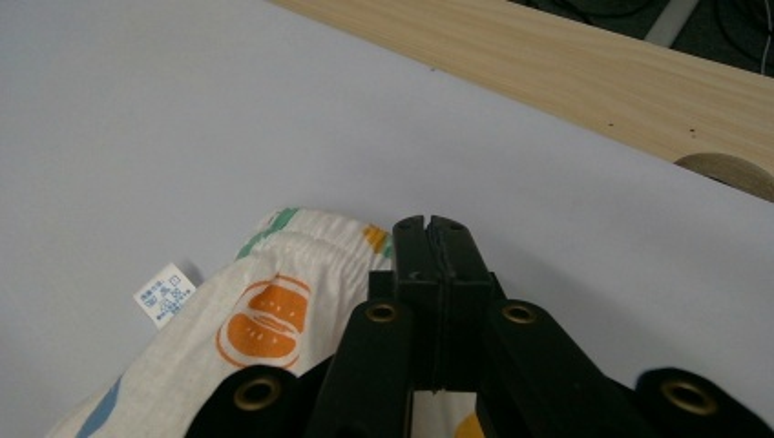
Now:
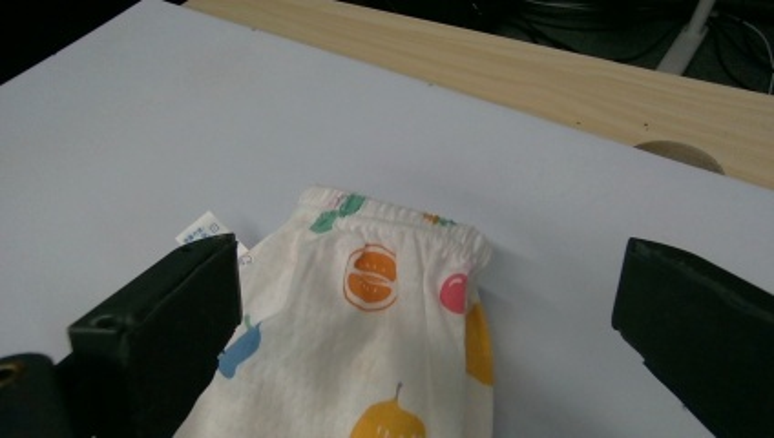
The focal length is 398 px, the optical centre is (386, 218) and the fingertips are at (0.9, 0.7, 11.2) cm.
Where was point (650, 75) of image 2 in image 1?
[688, 61]
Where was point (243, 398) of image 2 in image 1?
out of view
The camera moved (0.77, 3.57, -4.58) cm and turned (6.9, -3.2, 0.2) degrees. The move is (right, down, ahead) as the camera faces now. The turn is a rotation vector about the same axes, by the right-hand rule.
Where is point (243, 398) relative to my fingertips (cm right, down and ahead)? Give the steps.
Same point in image 1: out of view, so can't triangulate
Depth by eye ≈ 15.1 cm
Right of the camera = (x - centre x) * depth / focal length = (243 - 386) * 15.1 / 398 = -5.4 cm
Down from the camera = (y - centre y) * depth / focal length = (398 - 218) * 15.1 / 398 = 6.8 cm
From the fingertips = (right, down, depth) - fingertips = (-5.4, 6.8, 15.1) - (0.9, 0.7, 11.2) = (-6.3, 6.1, 3.9) cm
Is that point where the fingertips would close? no
